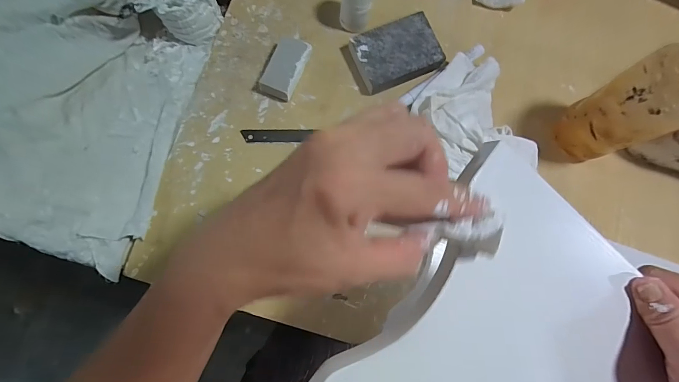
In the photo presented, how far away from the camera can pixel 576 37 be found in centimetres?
46.4

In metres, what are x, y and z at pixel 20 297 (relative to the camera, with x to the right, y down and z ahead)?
(-1.086, 0.364, 1.165)

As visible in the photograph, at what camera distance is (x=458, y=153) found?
0.376 metres

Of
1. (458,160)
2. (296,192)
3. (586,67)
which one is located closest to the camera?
(296,192)

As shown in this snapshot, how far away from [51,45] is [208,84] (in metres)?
0.200

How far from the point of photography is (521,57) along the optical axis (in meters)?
0.444

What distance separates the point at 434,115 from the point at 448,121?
0.054ft

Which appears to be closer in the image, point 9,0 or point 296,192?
point 296,192

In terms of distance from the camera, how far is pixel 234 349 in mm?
712

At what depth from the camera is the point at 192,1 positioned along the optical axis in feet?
1.220

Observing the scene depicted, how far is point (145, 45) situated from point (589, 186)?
1.879 feet

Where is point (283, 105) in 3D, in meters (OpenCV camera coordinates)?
(-0.068, -0.103, 0.412)

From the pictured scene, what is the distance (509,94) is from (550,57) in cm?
8.8

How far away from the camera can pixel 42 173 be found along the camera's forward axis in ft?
1.270

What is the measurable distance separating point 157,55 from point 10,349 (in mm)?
1343

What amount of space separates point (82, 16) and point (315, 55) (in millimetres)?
283

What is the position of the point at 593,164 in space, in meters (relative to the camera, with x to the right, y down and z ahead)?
(0.308, -0.032, 0.415)

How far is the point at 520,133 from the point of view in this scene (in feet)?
1.432

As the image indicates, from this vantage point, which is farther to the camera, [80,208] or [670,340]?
[80,208]

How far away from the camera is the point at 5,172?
1.254 feet

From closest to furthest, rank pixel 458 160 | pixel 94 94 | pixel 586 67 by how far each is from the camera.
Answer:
pixel 458 160 < pixel 94 94 < pixel 586 67

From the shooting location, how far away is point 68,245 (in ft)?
1.253

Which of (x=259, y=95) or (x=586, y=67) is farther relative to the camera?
(x=586, y=67)
